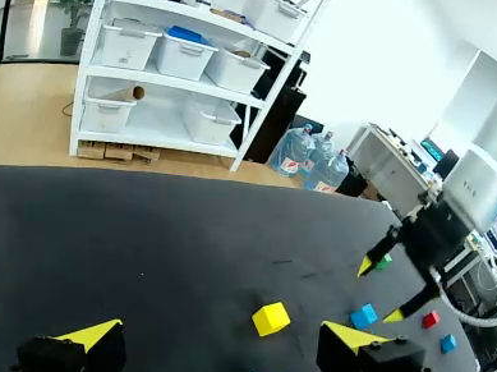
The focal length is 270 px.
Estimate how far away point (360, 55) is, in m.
1.806
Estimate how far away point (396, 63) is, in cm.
187.3
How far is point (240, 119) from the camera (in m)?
1.635
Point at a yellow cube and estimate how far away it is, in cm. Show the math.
Position in the image: (272, 317)
Endpoints: (255, 326), (285, 311)
Size in the image = √((285 - 255)² + (326 - 311)²) = 34 px
Physical size ≈ 4.0 cm
Depth = focal length × physical size / size in the image = 270 × 4.0 / 34 = 31.8 cm
